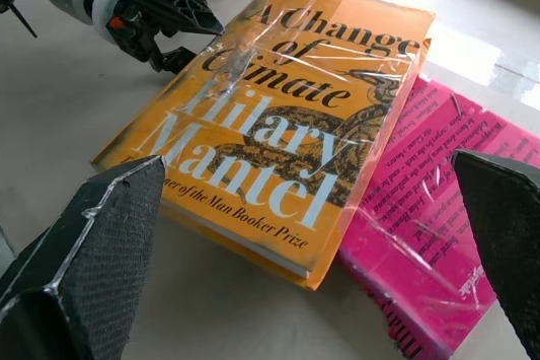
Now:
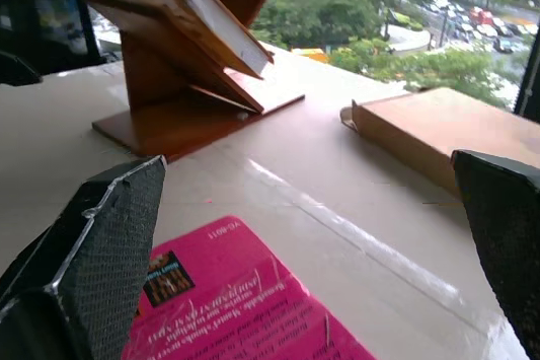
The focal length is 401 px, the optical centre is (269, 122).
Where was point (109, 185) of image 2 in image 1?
on the gripper
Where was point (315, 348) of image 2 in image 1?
[448, 118]
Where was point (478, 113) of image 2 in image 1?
out of view
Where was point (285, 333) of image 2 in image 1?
[418, 110]
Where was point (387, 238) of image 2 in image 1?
[473, 33]
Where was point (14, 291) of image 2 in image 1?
on the gripper
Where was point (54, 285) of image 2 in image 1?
on the gripper
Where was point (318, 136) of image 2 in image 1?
out of view
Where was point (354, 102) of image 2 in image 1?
out of view
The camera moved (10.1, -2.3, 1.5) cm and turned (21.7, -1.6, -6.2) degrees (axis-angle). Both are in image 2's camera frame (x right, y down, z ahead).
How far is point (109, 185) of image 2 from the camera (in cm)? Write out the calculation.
Match in image 1: it moves with the camera, so can't triangulate
Depth: about 7.9 cm
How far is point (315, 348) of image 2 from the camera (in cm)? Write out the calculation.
Match in image 1: (448, 118)
Lens distortion: small
Without the rotation = (448, 118) rotated by (-21.7, 1.6, 6.2) degrees = (468, 301)
Parallax in x = 468 - 315 = 153 px
Pixels from centre = 468 - 269 = 199 px
Depth = (focal length * move right - pixels from centre * move ahead) / parallax = (401 * 10.1 - 199 * 1.5) / 153 = (4050.1 - 298.5) / 153 = 3751.6 / 153 = 24.5 cm
